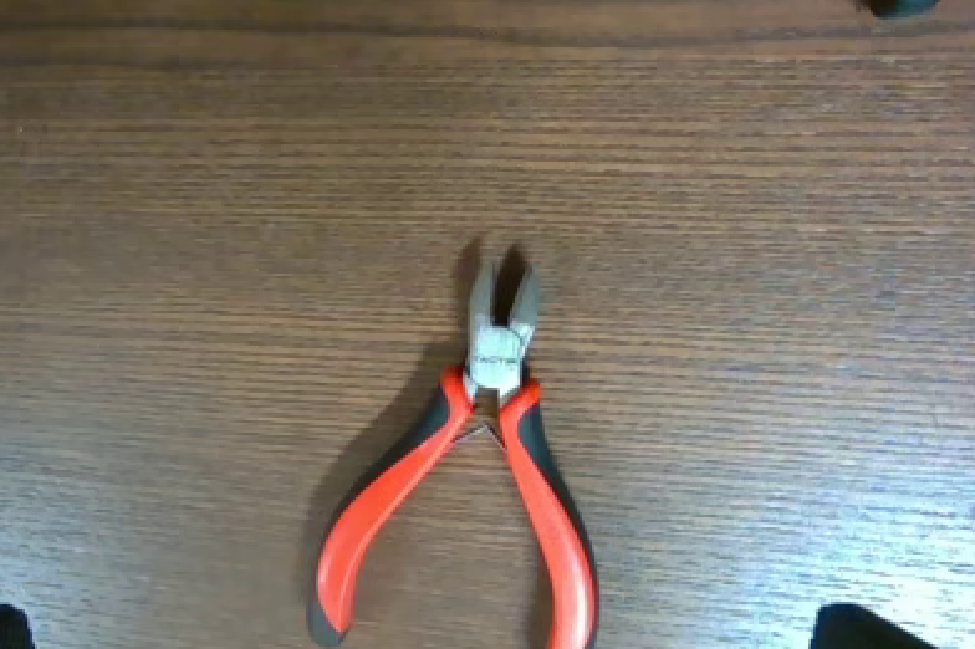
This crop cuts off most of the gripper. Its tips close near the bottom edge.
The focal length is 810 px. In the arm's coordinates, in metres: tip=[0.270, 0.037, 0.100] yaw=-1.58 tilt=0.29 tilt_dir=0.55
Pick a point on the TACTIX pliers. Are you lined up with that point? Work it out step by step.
TACTIX pliers: pixel (498, 341)
Going straight down, the gripper lands at: (479, 413)
Error right in the image ≈ 0.005 m
Error up in the image ≈ 0.019 m
Image right, in the arm's axes = (cos(yaw), sin(yaw)) = (cos(-1.58), sin(-1.58)) = (-0.009, -1.000)
Image up, in the arm's axes = (-sin(yaw), cos(yaw)) = (1.000, -0.009)
Move = error right × image right + error up × image up = 0.005 × (-0.009, -1.000) + 0.019 × (1.000, -0.009) = (0.019, -0.005) m
Goal = tip + move = (0.270, 0.037) + (0.019, -0.005) = (0.289, 0.032) m
Length of the move = √(0.019² + (-0.005)²) = 0.01965 m
Lined up (within 0.02 m)? 0.01965 < 0.02, so yes
